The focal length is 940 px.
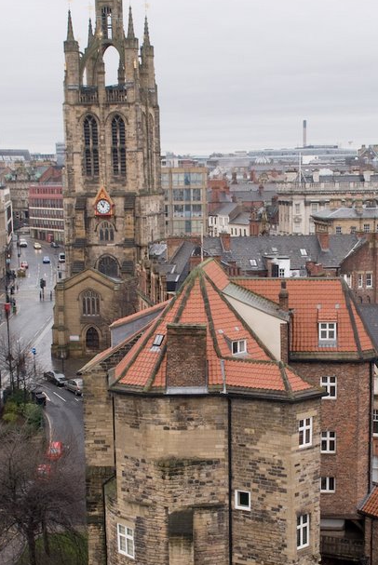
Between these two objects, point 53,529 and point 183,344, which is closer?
point 183,344

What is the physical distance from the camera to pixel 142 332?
129 feet

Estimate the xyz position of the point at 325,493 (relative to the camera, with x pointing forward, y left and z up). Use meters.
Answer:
(41.44, -6.10, -9.46)

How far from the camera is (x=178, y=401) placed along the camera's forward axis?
34503mm

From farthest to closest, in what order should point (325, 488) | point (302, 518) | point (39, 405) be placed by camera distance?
point (39, 405)
point (325, 488)
point (302, 518)

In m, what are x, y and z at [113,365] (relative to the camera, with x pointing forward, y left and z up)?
(38.58, 3.11, -3.41)

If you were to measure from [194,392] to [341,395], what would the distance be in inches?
390

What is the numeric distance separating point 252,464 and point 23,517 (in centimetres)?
1604

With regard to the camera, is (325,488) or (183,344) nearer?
(183,344)

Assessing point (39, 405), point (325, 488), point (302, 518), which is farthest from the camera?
point (39, 405)

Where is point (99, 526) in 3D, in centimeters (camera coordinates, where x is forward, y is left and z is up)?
(3812, 369, -999)

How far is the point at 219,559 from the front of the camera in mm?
35013

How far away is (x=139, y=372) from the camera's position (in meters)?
35.4

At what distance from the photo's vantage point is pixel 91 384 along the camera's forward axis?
127 ft

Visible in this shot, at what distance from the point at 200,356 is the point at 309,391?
4.18 metres

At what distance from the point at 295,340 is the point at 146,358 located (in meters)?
9.09

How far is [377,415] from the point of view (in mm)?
48840

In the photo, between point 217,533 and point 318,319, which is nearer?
point 217,533

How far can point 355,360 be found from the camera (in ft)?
136

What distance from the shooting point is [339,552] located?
129ft

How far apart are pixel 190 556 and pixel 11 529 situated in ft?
60.9

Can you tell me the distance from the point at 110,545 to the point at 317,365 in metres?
12.3

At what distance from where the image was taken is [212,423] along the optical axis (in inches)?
1364
